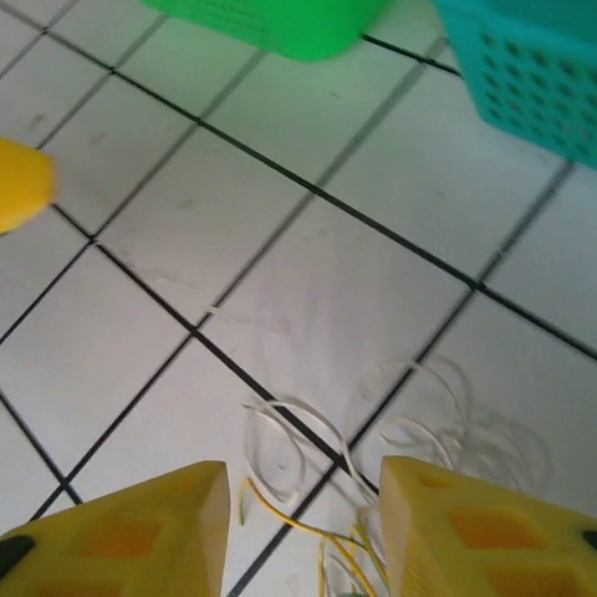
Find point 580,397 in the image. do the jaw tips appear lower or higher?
lower
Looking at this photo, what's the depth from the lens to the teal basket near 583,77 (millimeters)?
165 mm
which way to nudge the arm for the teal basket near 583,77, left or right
right
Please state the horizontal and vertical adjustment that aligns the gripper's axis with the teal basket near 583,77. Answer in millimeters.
97 mm to the right, then 67 mm up
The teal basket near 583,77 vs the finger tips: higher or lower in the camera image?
higher
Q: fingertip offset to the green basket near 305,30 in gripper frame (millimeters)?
4 mm to the right, then 87 mm up, then 238 mm forward
